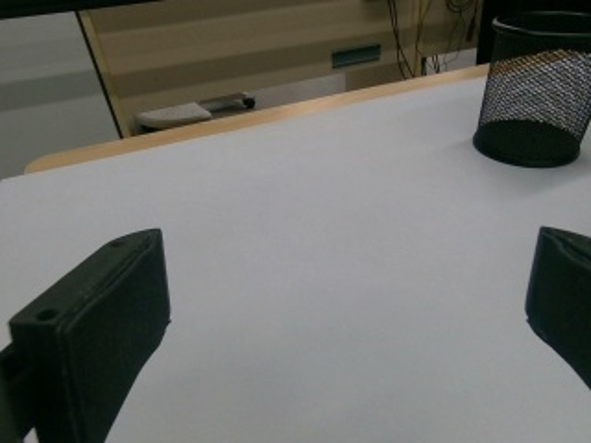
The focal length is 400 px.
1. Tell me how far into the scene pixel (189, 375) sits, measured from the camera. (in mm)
184 mm
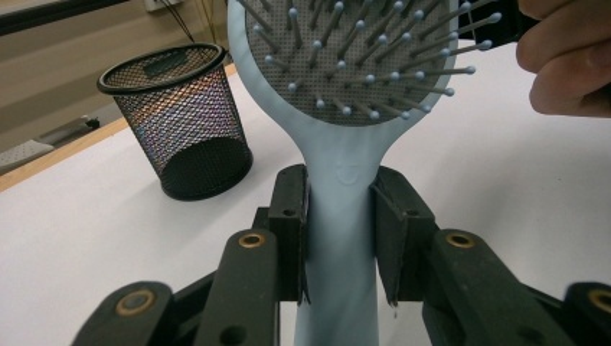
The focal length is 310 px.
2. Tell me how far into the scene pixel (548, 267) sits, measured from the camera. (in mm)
163 mm
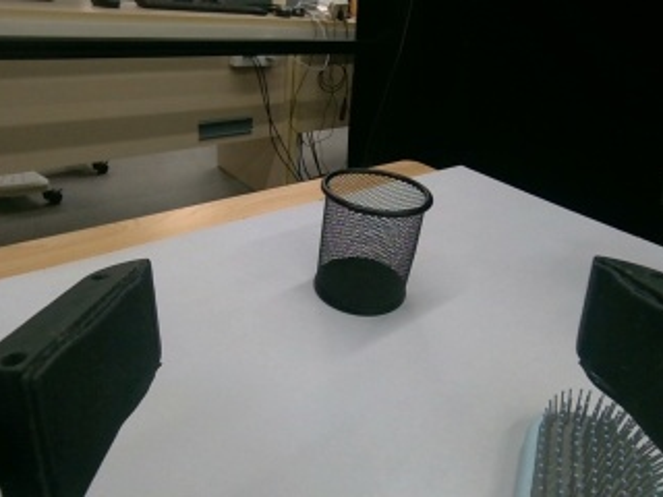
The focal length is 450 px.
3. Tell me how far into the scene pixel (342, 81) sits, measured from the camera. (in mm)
1781 mm
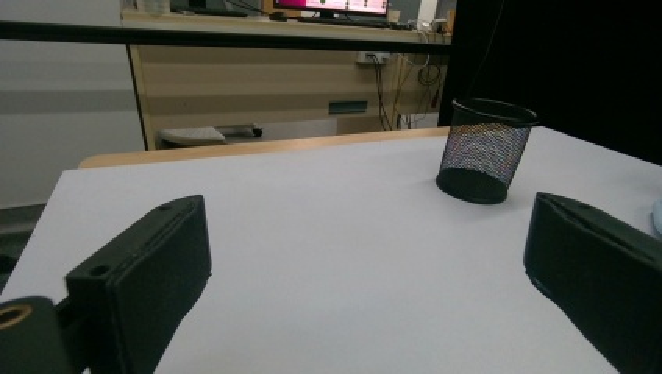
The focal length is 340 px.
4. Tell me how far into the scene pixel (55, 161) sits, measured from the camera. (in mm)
1194 mm
